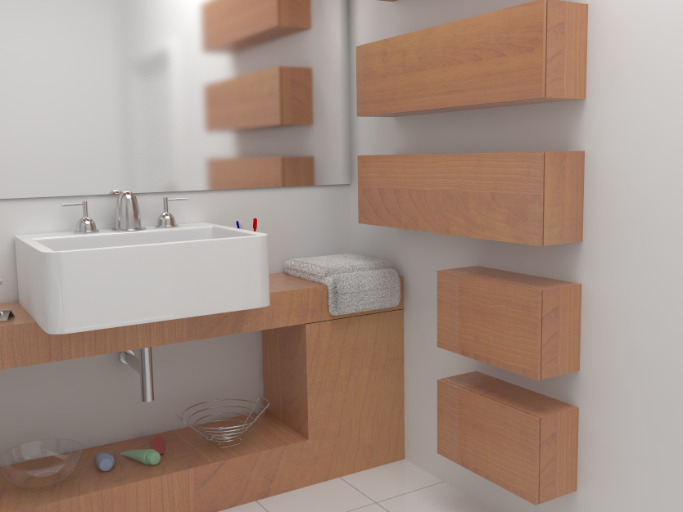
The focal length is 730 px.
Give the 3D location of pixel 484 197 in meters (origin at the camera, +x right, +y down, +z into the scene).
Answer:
(0.40, -0.17, 2.06)

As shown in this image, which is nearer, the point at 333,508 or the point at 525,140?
the point at 525,140

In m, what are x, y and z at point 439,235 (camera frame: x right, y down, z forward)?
(0.34, -0.07, 2.50)

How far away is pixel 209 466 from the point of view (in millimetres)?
2363

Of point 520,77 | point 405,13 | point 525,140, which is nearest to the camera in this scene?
point 520,77

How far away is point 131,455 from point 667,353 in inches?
65.5

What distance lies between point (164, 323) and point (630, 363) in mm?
1335

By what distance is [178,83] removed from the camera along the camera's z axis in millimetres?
2524

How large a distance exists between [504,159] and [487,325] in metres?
0.48

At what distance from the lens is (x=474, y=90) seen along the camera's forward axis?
2.06 m

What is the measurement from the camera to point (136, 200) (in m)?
2.40

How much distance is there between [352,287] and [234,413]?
0.64m

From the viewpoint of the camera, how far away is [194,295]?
2070 mm

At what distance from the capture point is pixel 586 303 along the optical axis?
200 cm

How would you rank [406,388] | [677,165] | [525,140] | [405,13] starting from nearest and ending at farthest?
[677,165]
[525,140]
[405,13]
[406,388]

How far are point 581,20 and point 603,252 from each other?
610 mm

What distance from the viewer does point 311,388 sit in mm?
2538

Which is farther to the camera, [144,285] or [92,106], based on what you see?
[92,106]

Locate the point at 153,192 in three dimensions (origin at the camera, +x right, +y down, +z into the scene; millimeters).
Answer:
(-659, -223, 2527)

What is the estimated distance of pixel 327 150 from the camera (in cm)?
287

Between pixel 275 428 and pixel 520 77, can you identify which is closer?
pixel 520 77

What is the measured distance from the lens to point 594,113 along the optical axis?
192 cm

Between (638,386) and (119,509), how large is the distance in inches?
60.7
